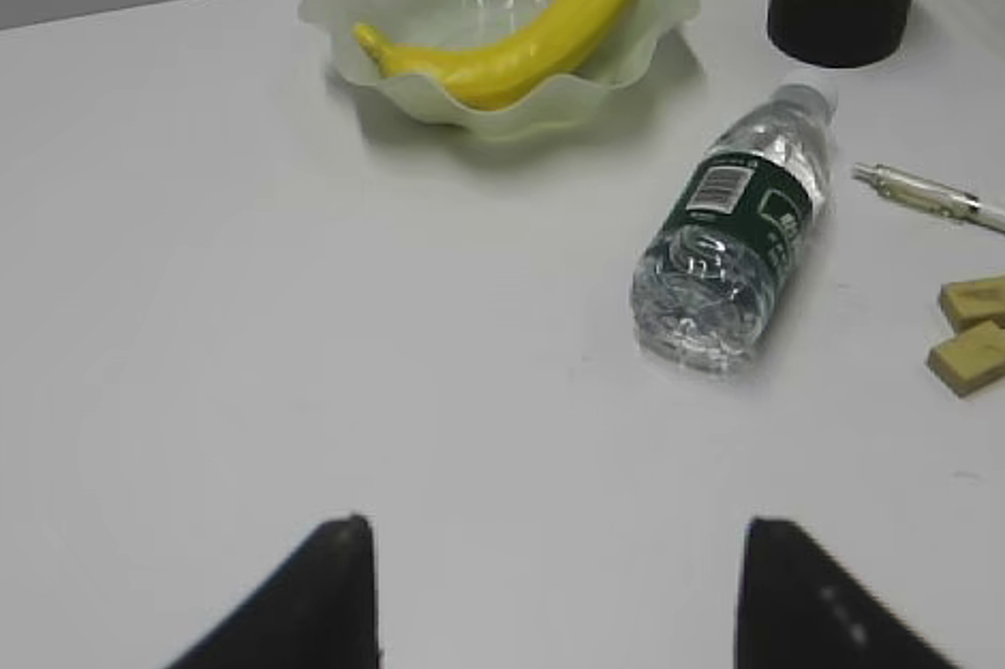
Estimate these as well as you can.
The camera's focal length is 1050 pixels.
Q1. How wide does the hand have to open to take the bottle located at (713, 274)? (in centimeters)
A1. Approx. 6 centimeters.

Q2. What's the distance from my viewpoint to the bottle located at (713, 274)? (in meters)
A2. Approx. 0.42 meters.

